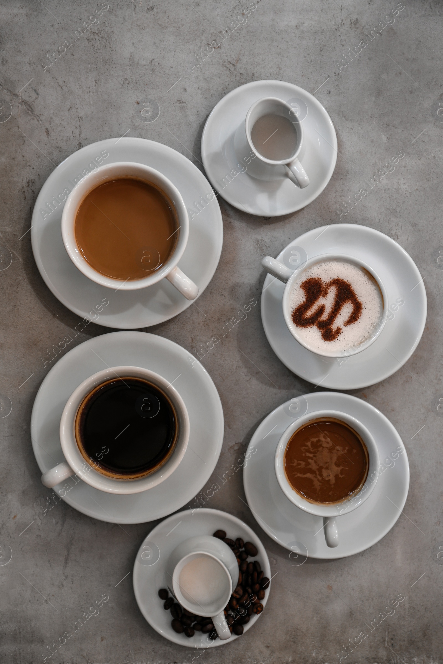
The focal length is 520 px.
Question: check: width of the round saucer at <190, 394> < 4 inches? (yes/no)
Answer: no

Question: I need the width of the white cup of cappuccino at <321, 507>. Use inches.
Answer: 3.4

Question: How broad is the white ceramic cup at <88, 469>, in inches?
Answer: 3.8

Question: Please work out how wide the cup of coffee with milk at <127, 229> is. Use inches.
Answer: 4.1

